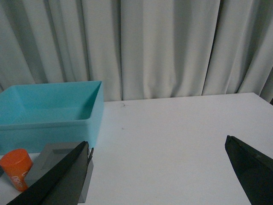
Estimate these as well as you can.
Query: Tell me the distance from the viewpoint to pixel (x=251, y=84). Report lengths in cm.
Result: 67.0
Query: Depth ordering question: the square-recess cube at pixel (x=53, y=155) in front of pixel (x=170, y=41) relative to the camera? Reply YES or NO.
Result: YES
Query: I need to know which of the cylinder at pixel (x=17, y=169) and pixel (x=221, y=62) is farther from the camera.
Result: pixel (x=221, y=62)
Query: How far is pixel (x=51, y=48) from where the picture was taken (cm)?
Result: 54.9
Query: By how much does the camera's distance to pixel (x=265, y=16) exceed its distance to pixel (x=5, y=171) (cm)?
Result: 22.6
